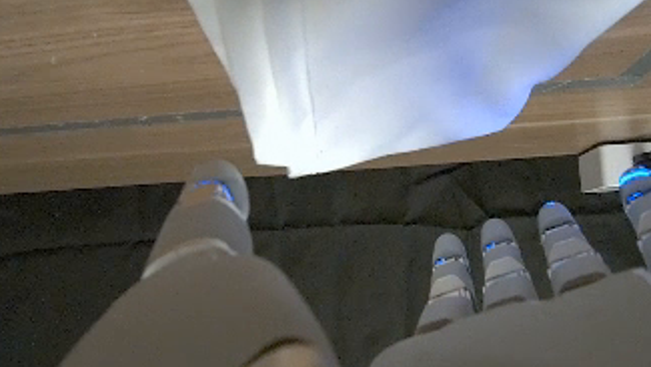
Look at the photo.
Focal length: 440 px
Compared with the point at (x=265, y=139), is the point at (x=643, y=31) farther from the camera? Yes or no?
Yes.
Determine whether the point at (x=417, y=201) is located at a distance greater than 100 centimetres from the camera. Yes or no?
No.
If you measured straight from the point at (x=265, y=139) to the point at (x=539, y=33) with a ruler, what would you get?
Roughly 10.3 centimetres.
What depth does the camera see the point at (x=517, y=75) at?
Roughly 16.6 centimetres.
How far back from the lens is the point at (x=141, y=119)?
Roughly 33.7 centimetres.
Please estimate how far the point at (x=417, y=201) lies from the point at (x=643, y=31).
Roughly 45.2 centimetres.
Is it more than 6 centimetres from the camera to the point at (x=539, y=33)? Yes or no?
Yes.
